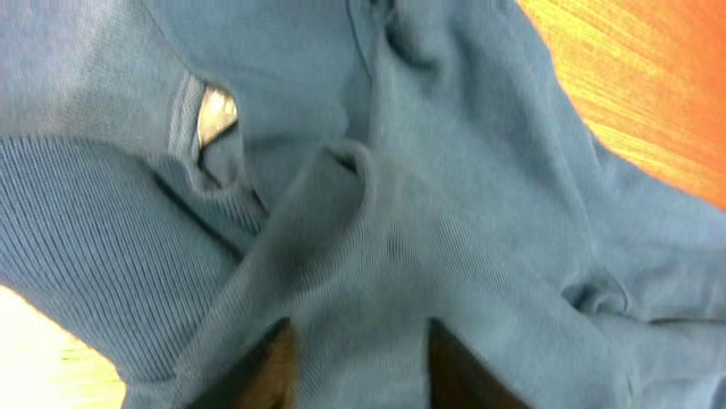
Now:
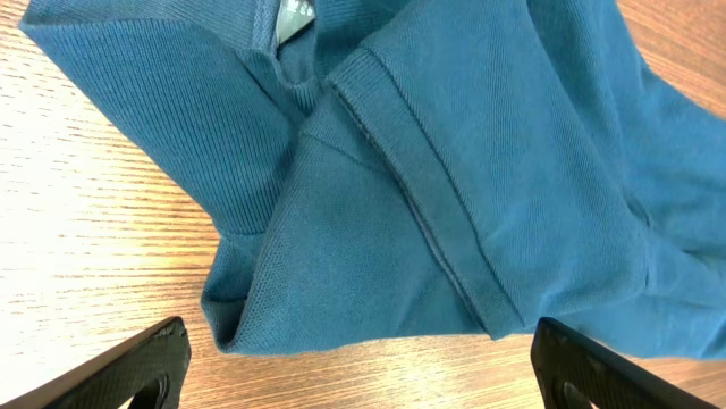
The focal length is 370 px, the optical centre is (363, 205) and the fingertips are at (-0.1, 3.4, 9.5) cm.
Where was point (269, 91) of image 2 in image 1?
[185, 200]
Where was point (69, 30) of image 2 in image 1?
out of view
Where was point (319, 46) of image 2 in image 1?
[247, 147]
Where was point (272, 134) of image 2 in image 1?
[184, 256]
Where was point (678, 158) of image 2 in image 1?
[642, 227]
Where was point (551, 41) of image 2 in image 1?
[503, 122]
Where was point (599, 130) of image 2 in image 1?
[562, 207]
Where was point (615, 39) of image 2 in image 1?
[565, 119]
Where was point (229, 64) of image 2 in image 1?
[127, 179]
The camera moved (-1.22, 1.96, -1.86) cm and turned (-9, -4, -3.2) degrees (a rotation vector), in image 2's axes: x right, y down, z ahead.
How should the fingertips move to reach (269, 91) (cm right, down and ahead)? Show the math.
In image 1: (185, 200)
Lens distortion: small
With the camera's turn undone = (185, 200) rotated by (9, 4, 3.2) degrees = (215, 133)
Parallax in x = 215 − 269 = -54 px
Pixels from centre = 215 − 363 = -148 px
Depth = (focal length × move right − pixels from centre × move ahead) / parallax = (370 × (-1.22) − (-148) × (-1.86)) / (-54) = (-451.4 − 275.28) / (-54) = -726.68 / (-54) = 13.5 cm
Right of the camera = (x − centre x) × depth / focal length = (269 − 363) × 13.5 / 370 = -3.4 cm
Down from the camera = (y − centre y) × depth / focal length = (91 − 205) × 13.5 / 370 = -4.2 cm
From the fingertips = (right, down, depth) − fingertips = (-3.4, -4.2, 13.5) − (-0.1, 3.4, 9.5) = (-3.3, -7.6, 4.0) cm
Would closing now pinch that exact spot? no
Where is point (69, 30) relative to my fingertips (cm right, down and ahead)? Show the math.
In image 1: out of view, so can't triangulate
Depth ≈ 9.8 cm
Right of the camera = (x − centre x) × depth / focal length = (69 − 363) × 9.8 / 370 = -7.8 cm
Down from the camera = (y − centre y) × depth / focal length = (30 − 205) × 9.8 / 370 = -4.6 cm
From the fingertips = (right, down, depth) − fingertips = (-7.8, -4.6, 9.8) − (-0.1, 3.4, 9.5) = (-7.7, -8.0, 0.3) cm
Would closing now pinch that exact spot? no
